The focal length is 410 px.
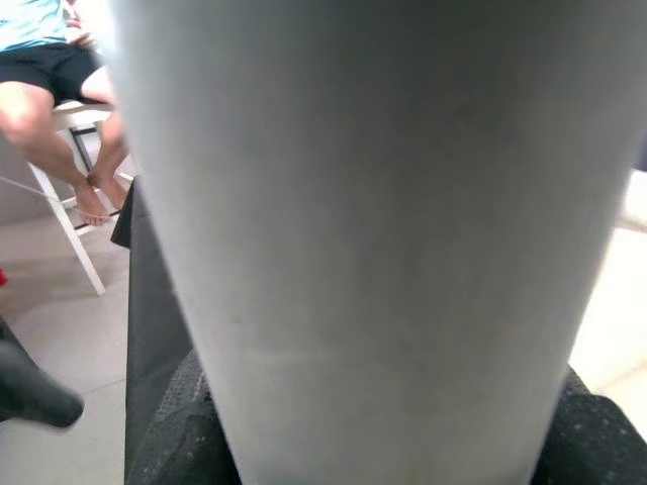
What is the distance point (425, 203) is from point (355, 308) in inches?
0.60

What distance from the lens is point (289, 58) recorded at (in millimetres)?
40

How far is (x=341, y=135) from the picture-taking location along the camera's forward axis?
42 millimetres

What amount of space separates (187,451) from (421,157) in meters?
0.05

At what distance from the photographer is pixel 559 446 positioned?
62mm

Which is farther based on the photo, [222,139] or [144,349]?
[144,349]

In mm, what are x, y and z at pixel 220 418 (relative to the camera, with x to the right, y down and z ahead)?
(-16, 28, 63)

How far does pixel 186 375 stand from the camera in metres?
0.07

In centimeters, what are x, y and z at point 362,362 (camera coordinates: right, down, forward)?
(0.5, 1.6, 5.3)

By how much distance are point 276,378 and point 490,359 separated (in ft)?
0.09

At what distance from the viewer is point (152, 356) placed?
0.842 ft

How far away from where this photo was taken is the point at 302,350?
0.05 metres

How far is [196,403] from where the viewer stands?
6.6cm

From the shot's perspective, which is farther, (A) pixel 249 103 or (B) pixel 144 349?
(B) pixel 144 349

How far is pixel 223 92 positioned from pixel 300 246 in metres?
0.02

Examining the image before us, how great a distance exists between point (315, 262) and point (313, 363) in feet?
0.05

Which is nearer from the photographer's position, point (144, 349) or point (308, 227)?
point (308, 227)

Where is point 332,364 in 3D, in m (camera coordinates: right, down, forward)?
(0.001, 0.017, 0.054)

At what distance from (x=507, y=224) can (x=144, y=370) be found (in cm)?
25.3

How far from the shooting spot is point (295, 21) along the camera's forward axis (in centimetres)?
3.9

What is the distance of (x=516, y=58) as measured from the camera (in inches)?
1.56
